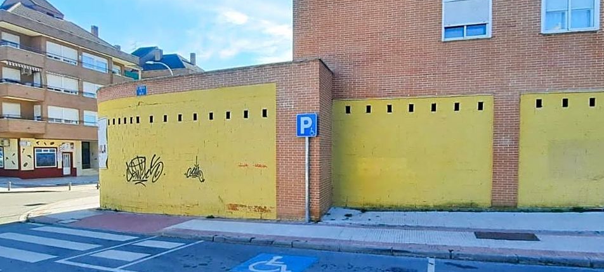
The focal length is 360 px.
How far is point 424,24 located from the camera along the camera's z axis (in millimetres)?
10573

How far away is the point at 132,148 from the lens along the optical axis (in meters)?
11.8

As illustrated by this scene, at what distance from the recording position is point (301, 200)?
9384mm

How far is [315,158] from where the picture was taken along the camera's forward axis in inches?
368

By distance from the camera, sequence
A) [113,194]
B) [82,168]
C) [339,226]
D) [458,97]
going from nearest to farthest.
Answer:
[339,226], [458,97], [113,194], [82,168]

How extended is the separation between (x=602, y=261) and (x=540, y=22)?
6714 millimetres

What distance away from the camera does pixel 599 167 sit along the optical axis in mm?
9498

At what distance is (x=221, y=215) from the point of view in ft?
33.5

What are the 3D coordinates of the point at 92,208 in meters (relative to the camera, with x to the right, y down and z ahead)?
(-7.59, 2.66, 12.81)

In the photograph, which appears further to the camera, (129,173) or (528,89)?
(129,173)

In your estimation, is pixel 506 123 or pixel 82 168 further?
pixel 82 168

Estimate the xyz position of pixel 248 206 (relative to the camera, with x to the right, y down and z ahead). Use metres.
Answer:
(-1.50, 1.98, 9.91)

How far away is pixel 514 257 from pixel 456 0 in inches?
288

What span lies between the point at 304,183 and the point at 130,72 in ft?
125

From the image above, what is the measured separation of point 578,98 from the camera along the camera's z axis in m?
9.67

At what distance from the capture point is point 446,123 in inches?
404

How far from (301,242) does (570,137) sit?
7.82 m

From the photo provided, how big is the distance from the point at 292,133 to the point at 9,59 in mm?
29523

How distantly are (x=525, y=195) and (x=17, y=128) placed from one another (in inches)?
1309

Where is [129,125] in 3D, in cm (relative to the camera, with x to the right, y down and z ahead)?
(-577, -32, 1197)

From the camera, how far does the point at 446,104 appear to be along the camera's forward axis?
10.3 meters

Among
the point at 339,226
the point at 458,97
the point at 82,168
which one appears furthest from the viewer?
the point at 82,168
